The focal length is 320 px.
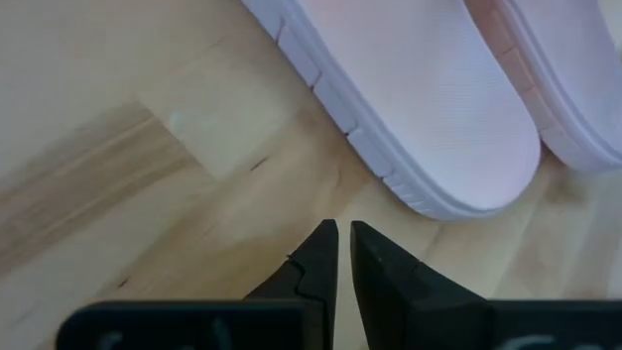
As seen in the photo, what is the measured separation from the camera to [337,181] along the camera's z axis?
137mm

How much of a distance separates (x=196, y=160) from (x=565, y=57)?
198 millimetres

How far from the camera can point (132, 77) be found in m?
0.113

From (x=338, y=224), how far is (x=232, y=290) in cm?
4.9

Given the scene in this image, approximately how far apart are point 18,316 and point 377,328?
0.329ft

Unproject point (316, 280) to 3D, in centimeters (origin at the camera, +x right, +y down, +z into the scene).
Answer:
(0.1, 2.1, 6.5)

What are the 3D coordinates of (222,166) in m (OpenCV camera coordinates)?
(-0.033, -0.003, 0.120)

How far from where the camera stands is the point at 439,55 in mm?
138

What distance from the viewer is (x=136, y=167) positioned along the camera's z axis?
0.109 metres

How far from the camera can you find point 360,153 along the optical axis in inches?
5.47

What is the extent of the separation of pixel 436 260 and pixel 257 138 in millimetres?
100

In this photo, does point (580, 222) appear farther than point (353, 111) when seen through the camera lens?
Yes

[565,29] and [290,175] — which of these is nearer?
[290,175]

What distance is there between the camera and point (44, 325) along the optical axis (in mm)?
93

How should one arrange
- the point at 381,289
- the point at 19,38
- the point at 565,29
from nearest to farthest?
the point at 381,289
the point at 19,38
the point at 565,29

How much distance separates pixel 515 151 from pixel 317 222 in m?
0.092

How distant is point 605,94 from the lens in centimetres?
18.0

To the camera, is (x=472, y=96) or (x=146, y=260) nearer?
(x=146, y=260)

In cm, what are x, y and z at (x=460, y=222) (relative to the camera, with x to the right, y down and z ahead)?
(7.5, 2.4, 16.0)

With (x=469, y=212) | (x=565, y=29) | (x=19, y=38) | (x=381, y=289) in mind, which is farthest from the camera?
(x=565, y=29)

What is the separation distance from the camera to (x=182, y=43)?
0.122m

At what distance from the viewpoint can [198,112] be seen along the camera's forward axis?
120 millimetres

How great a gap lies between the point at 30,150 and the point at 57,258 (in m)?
0.034
